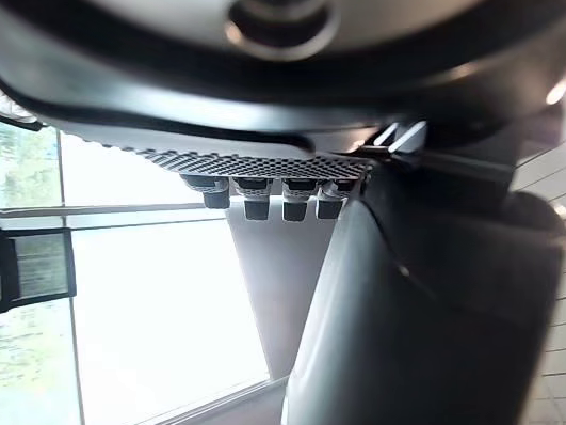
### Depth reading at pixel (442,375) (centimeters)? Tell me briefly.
About 5 centimeters from the camera.

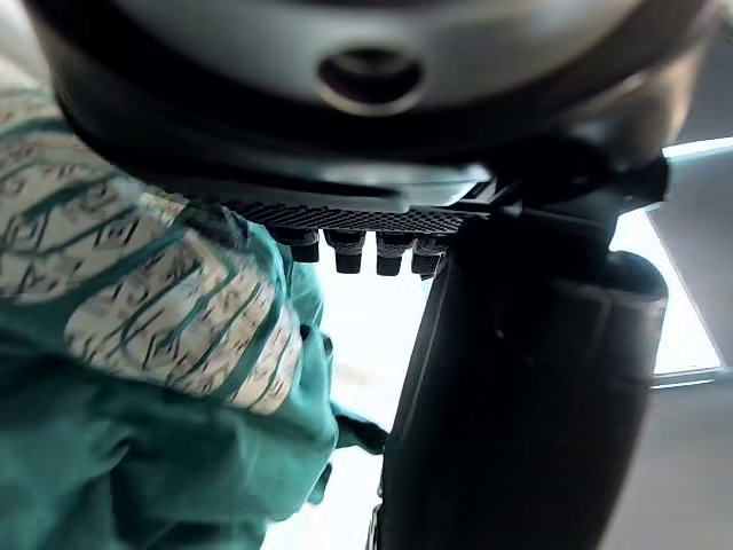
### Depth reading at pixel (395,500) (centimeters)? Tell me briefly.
About 6 centimeters from the camera.

